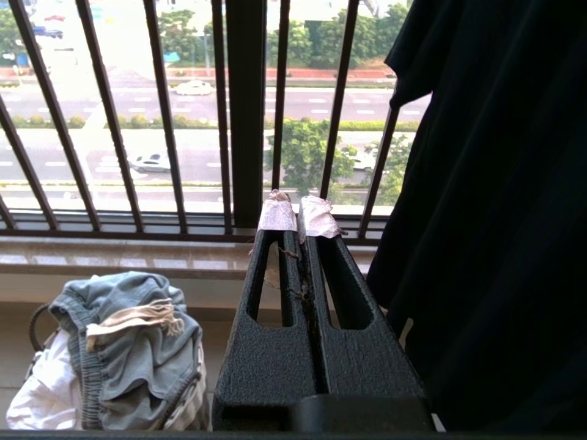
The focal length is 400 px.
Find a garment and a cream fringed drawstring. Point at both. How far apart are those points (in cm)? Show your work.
Garment: at (136, 365), depth ≈ 73.3 cm
Cream fringed drawstring: at (152, 313), depth ≈ 77.4 cm
Gap across the image ≈ 9.0 cm
Depth gap = 77.4 − 73.3 = 4.1 cm
Straight-line distance = √(gap across the image² + depth gap²) = √(9.0² + 4.1²) = 9.9 cm
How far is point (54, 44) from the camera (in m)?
0.94
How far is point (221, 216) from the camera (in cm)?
132.6
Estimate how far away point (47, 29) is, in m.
0.91
